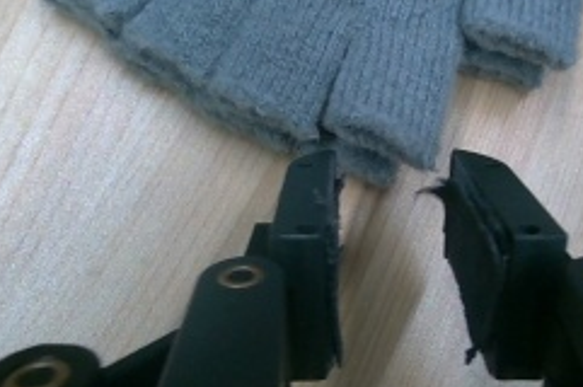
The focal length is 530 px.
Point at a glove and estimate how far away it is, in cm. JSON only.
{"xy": [310, 25], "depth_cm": 12.0}
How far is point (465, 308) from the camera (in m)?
0.092
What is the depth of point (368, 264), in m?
0.120
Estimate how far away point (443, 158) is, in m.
0.129
